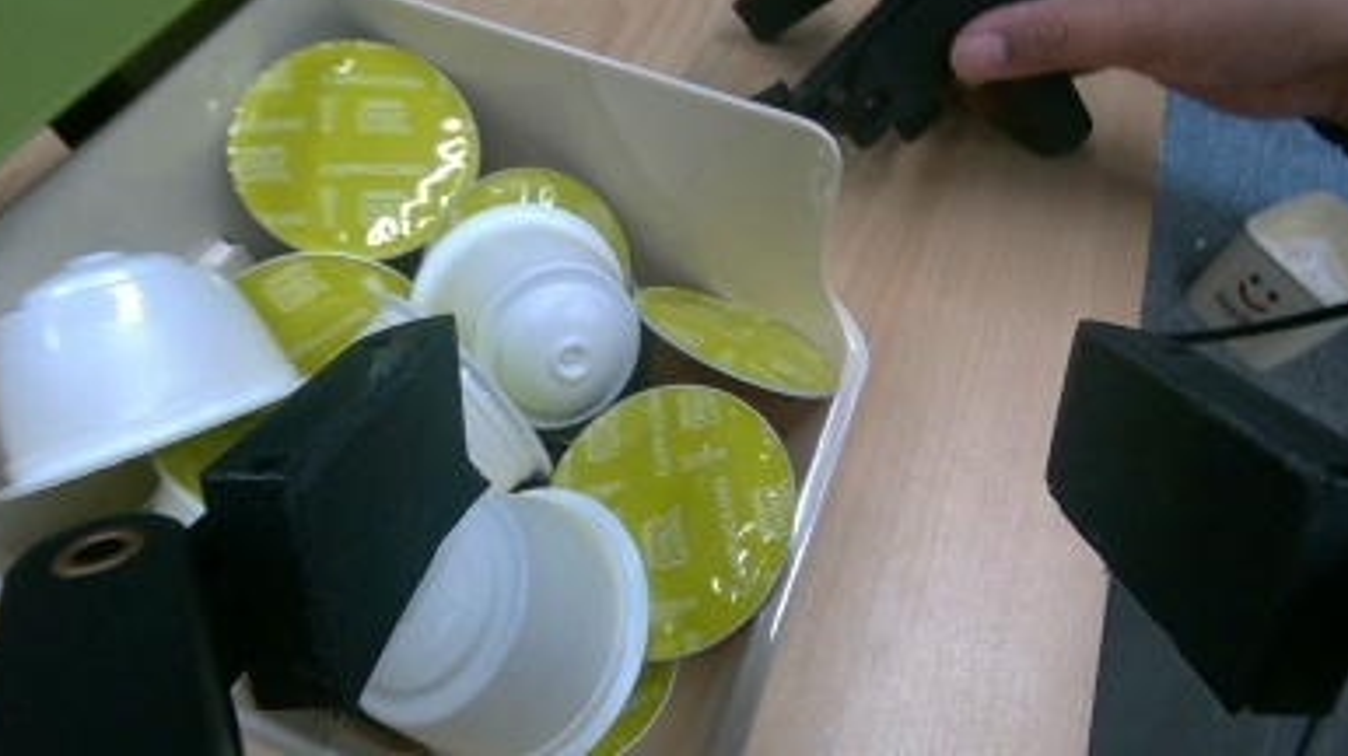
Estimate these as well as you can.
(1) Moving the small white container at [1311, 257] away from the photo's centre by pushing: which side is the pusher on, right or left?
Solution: left
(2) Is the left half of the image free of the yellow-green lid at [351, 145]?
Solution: no
